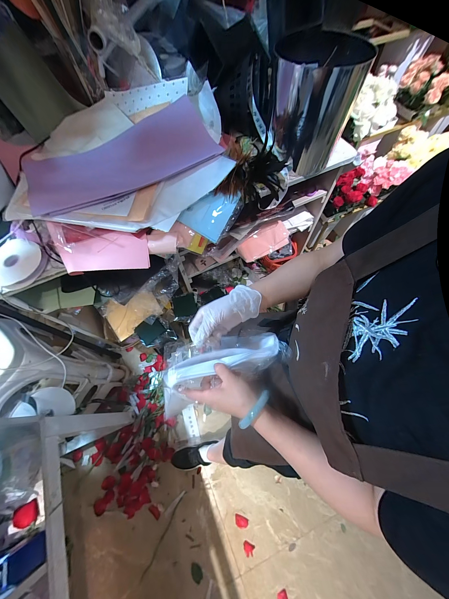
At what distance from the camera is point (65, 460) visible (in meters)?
1.051

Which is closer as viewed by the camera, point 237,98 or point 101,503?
point 237,98

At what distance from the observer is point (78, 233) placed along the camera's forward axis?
58.0 centimetres

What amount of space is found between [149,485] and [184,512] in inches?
7.68

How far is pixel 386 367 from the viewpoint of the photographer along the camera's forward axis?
20.9cm

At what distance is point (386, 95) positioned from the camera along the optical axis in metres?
0.812

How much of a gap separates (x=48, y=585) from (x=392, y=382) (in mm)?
774

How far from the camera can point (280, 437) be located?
12.44 inches

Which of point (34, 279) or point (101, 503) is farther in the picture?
point (101, 503)

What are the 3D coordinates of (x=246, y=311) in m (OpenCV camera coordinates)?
(0.042, 0.022, 0.402)

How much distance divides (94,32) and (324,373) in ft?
4.323

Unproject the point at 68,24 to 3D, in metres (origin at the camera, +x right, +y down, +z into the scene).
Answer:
(-0.535, -0.943, 0.734)

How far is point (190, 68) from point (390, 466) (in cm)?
115.6

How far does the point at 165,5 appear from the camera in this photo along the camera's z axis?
85.0 cm

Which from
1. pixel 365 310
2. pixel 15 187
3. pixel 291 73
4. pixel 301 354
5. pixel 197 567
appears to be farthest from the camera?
pixel 197 567

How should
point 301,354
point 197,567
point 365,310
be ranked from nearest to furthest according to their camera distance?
point 365,310 → point 301,354 → point 197,567

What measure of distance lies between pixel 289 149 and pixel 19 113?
1.058 meters

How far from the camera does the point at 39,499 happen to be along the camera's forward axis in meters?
0.496

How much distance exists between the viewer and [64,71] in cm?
84.5

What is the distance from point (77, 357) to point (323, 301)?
43.03 inches

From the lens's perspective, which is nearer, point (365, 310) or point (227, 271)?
point (365, 310)

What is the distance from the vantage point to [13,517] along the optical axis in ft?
1.608

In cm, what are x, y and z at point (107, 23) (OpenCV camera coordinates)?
(-41.9, -99.1, 76.8)
